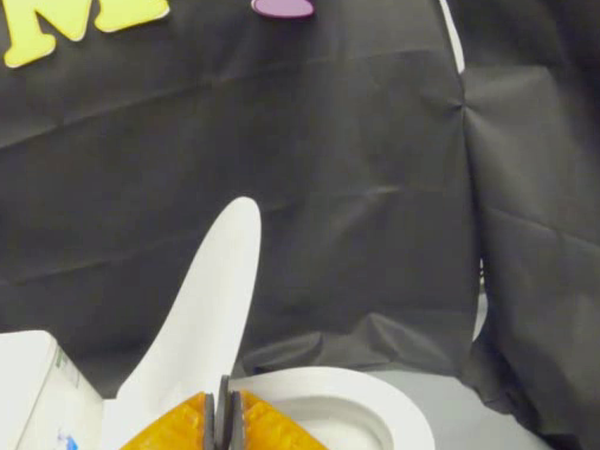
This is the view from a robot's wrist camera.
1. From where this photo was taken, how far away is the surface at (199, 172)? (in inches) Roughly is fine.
approx. 35 in
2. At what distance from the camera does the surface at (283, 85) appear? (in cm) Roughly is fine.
approx. 86 cm
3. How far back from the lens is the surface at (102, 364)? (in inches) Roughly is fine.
approx. 41 in
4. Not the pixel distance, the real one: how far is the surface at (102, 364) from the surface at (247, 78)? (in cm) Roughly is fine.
approx. 107 cm
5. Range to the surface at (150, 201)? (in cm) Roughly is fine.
approx. 89 cm
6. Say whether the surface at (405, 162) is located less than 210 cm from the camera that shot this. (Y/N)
Y
